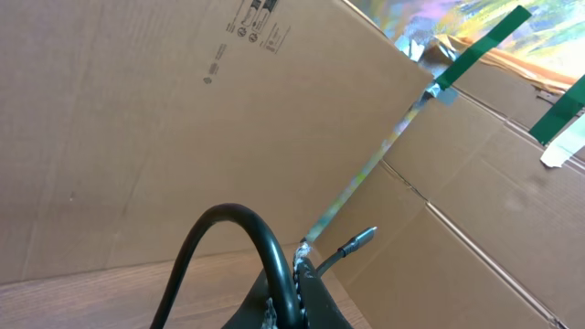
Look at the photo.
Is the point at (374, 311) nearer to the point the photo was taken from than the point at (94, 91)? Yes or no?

No.

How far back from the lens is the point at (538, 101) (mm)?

I'd say 726 mm.

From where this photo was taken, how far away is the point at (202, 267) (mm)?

About 841 mm from the camera.

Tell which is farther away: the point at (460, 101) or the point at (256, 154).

The point at (460, 101), I'd say.

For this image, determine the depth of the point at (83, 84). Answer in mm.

Close to 433 mm.

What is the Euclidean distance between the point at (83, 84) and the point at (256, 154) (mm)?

I get 373 mm.

